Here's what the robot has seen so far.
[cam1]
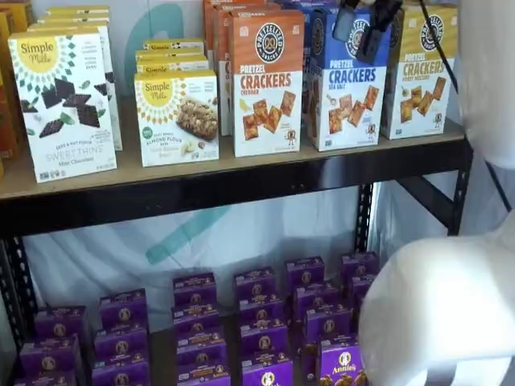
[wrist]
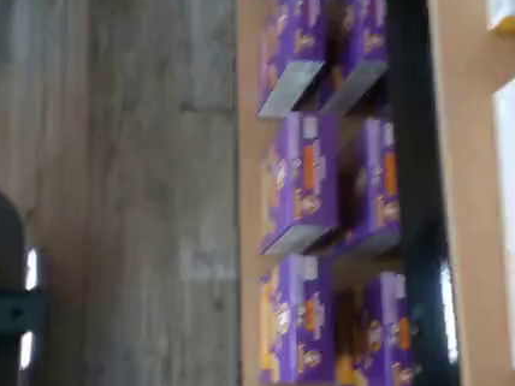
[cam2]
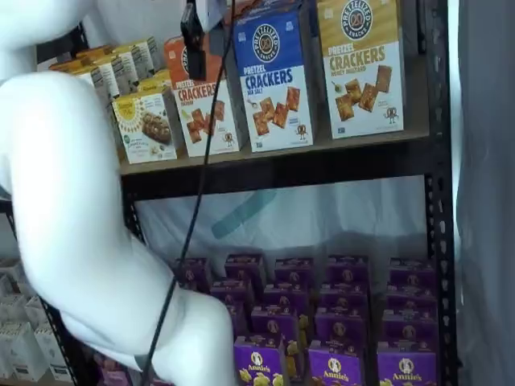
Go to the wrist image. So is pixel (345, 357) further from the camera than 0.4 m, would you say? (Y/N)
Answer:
Y.
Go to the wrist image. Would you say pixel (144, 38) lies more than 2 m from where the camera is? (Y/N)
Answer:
N.
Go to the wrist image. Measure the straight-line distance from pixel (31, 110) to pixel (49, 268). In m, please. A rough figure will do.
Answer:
0.24 m.
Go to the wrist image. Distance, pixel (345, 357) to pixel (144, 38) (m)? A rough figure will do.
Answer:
0.58 m.
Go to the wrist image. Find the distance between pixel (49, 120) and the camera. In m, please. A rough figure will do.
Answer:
1.08 m.
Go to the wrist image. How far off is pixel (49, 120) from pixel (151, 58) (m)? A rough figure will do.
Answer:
0.19 m.
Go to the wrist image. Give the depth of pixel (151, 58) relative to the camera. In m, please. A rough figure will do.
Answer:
1.14 m.
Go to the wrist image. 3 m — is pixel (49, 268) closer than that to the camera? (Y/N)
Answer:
Y.
